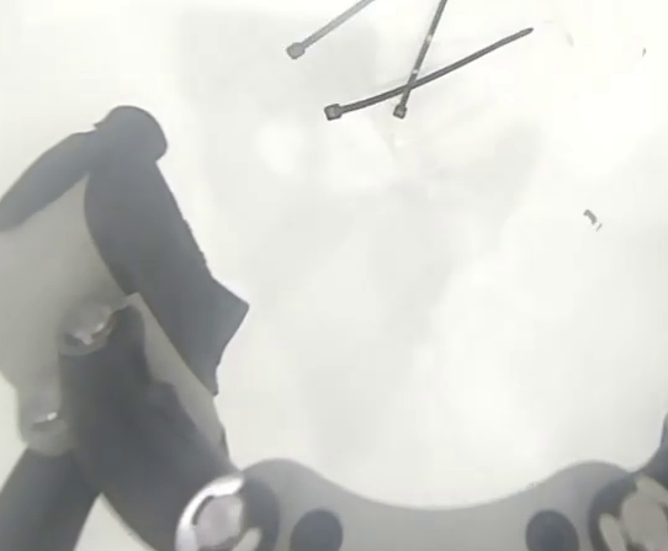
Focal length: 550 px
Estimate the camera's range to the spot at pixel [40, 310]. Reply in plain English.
Measured from the camera, the spot at pixel [40, 310] is 9.5 centimeters away.
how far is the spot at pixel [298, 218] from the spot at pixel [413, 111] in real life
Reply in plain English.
The vector from the spot at pixel [413, 111] to the spot at pixel [298, 218] has a length of 6.4 centimeters.
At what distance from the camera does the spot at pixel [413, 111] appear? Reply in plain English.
In camera coordinates, the spot at pixel [413, 111] has a depth of 21.3 centimeters.
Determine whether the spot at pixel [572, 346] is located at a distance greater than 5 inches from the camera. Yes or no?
Yes
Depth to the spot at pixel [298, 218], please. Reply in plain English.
Measured from the camera, the spot at pixel [298, 218] is 23.2 centimeters away.
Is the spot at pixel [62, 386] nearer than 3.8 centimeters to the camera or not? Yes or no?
No
